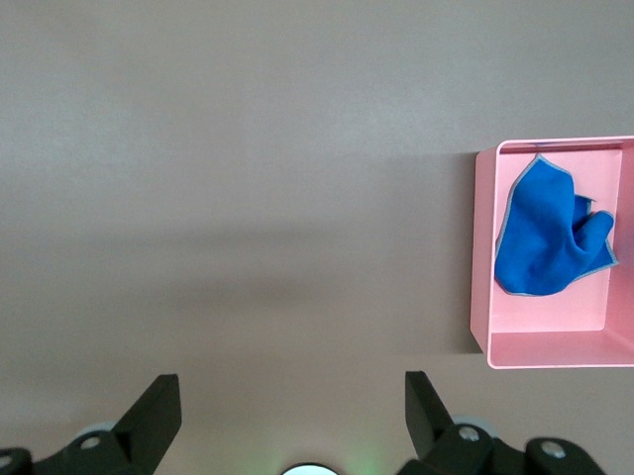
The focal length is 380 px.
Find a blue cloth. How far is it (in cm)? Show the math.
Location: (553, 242)
Endpoints: (501, 286), (588, 198)
Size in pixels = √((588 − 501)² + (286 − 198)²) = 124 px
Real size ≈ 18.8 cm
Distance from the camera = focal length × real size / size in pixels = 380 × 18.8 / 124 = 57.6 cm
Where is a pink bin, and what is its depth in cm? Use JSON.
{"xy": [580, 326], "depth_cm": 63.5}
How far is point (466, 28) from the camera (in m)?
0.561
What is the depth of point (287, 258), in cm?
63.5
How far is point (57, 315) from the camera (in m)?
0.670
